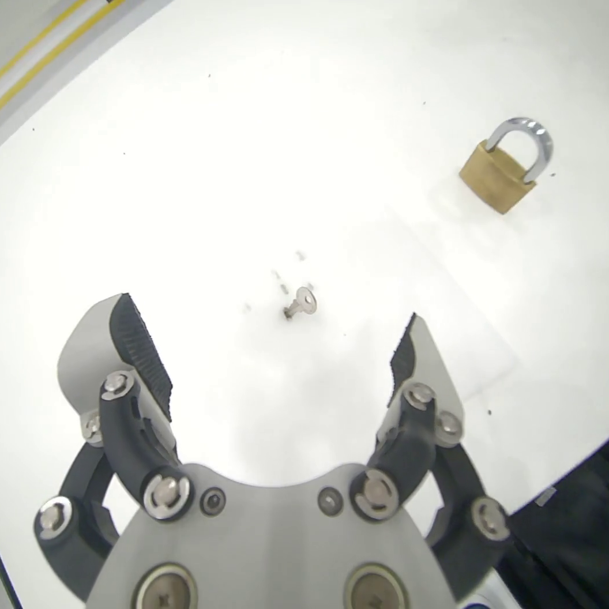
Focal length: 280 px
The vector from the small silver key at (304, 301) to the brass padlock at (492, 174) has a length of 15.0 cm.
The true length of the brass padlock at (492, 174), not its pixel size, is 5.9 cm.
The image puts the brass padlock at (492, 174) at a depth of 17.4 cm.
